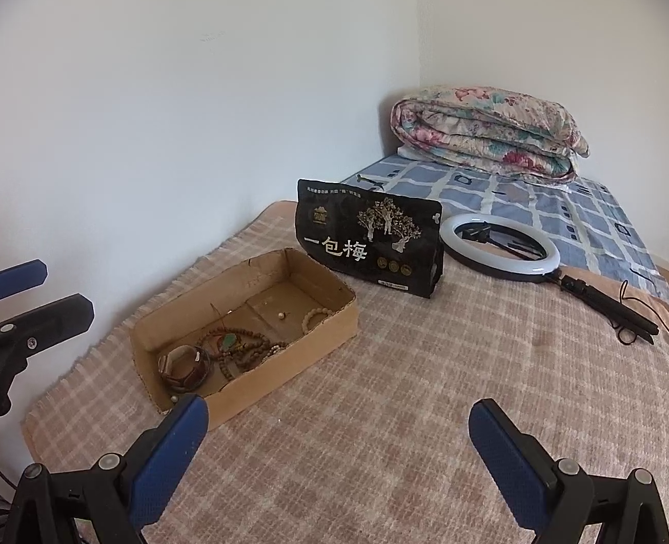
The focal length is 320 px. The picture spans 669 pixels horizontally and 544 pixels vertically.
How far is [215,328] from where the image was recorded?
41.6 centimetres

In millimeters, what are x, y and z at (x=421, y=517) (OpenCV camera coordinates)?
(76, 210, 204)

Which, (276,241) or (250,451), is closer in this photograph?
(250,451)

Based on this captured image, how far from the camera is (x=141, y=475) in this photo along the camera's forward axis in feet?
0.188

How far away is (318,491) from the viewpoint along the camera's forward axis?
0.772 feet

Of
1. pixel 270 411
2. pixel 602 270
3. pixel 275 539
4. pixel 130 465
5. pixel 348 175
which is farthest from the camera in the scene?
pixel 348 175

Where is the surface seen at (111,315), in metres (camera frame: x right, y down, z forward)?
(-0.382, 0.064, 0.438)

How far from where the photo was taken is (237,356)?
373mm

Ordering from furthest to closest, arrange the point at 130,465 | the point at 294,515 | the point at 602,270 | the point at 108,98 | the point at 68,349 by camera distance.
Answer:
1. the point at 602,270
2. the point at 68,349
3. the point at 108,98
4. the point at 294,515
5. the point at 130,465

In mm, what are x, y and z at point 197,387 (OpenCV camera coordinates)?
(-165, 135, 334)

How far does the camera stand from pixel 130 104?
374 millimetres

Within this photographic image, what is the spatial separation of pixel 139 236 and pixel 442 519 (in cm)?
57.6

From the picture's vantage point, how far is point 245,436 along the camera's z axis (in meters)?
0.287

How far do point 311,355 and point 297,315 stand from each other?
3.60 inches

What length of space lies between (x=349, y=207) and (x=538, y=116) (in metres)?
0.864

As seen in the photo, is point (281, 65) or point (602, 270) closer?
point (602, 270)

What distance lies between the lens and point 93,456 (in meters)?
0.248

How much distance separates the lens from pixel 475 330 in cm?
38.7

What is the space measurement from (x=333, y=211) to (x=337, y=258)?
7.6 cm

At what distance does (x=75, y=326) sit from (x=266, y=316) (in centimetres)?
32.2

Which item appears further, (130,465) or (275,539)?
(275,539)

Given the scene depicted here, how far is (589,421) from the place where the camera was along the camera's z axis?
0.244 meters

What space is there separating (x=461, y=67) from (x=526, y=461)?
166.5 centimetres
